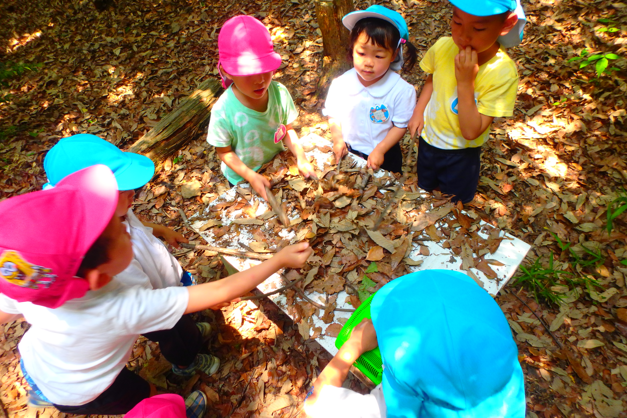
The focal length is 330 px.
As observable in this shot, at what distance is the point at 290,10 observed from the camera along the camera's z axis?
5.84 m

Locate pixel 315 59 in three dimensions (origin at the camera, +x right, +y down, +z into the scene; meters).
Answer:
(0.03, -2.35, 5.16)

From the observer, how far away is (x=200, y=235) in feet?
8.04

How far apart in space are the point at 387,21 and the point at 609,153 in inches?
120

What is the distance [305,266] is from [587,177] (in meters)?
3.31

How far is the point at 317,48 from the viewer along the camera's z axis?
5293 millimetres

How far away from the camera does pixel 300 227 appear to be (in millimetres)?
2316

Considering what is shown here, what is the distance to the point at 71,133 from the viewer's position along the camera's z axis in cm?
486

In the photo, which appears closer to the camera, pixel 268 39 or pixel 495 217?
pixel 268 39

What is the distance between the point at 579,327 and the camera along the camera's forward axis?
104 inches

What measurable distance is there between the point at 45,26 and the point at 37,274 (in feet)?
27.4

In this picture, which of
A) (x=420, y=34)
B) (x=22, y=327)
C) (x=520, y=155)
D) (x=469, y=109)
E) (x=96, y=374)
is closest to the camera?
(x=96, y=374)

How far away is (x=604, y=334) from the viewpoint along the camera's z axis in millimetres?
2600

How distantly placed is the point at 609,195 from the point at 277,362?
3.59 m

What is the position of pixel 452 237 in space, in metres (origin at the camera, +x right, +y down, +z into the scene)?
(0.93, 0.19, 2.19)

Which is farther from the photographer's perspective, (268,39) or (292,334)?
(292,334)

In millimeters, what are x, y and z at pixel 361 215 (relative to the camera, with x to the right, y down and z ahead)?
(333, 45, 2283)

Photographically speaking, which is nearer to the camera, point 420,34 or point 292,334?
point 292,334

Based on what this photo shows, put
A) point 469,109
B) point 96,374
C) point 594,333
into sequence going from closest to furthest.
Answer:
point 96,374
point 469,109
point 594,333

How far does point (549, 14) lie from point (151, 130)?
586cm

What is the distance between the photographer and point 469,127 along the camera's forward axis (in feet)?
6.87

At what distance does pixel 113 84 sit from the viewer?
18.1 feet

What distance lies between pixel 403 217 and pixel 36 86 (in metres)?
6.64
